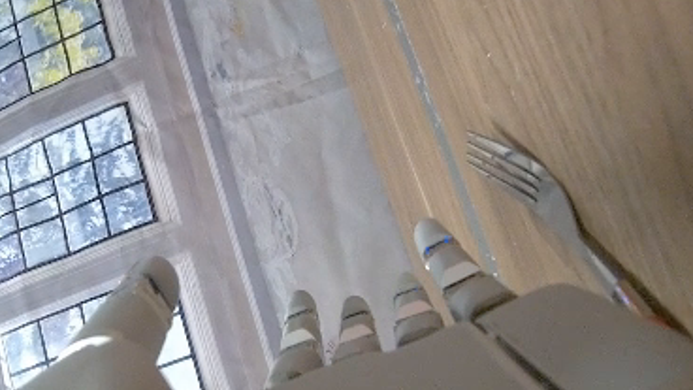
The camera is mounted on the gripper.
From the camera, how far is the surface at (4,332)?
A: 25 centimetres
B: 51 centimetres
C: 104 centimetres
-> B
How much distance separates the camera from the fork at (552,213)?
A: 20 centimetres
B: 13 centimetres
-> A
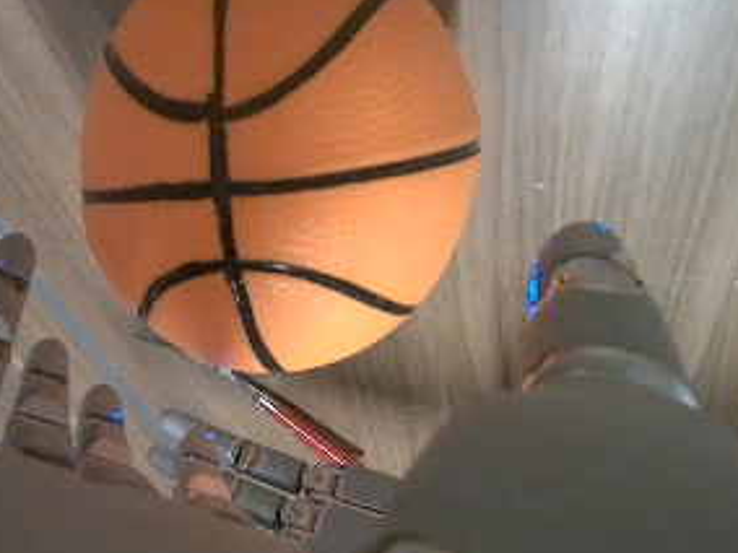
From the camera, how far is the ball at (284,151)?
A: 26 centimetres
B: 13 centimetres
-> B
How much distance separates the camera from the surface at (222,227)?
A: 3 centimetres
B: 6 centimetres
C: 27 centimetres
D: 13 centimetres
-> D
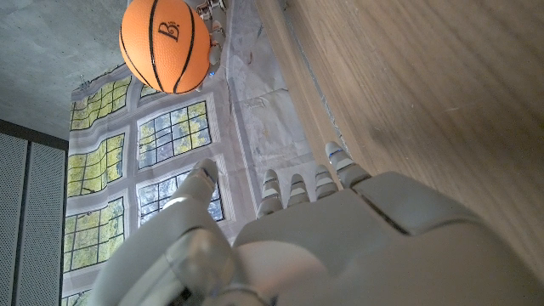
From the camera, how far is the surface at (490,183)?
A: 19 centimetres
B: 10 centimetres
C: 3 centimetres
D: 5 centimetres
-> B
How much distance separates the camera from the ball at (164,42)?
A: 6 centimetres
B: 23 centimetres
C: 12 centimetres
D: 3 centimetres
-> B
